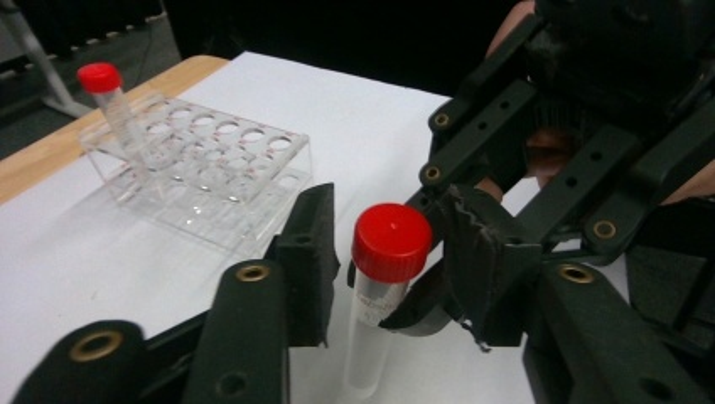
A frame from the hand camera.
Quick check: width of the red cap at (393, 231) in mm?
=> About 21 millimeters
